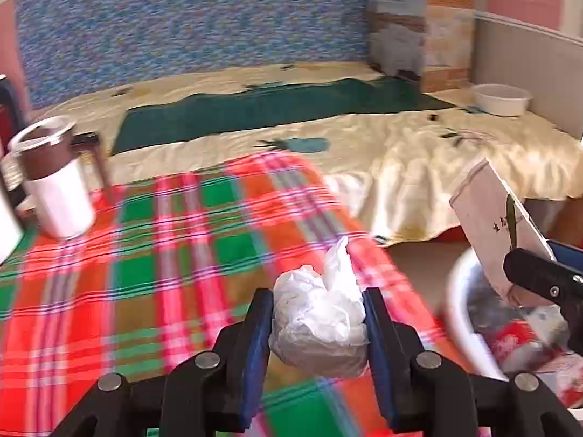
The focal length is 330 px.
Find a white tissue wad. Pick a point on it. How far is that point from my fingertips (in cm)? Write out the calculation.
Where the fingertips would meet: pixel (318, 297), depth: about 13.1 cm
White tissue wad: pixel (318, 336), depth: about 9.2 cm
Forward = object depth - fingertip depth = 9.2 - 13.1 = -3.9 cm
Right of the fingertips: about 0.0 cm
Down from the fingertips: about 0.2 cm
Distance = sqrt(forward^2 + right^2 + down^2) = sqrt((-3.9)^2 + 0.0^2 + 0.2^2) = 3.9 cm
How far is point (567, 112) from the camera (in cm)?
90.1
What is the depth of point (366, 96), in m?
1.124
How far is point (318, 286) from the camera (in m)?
0.112
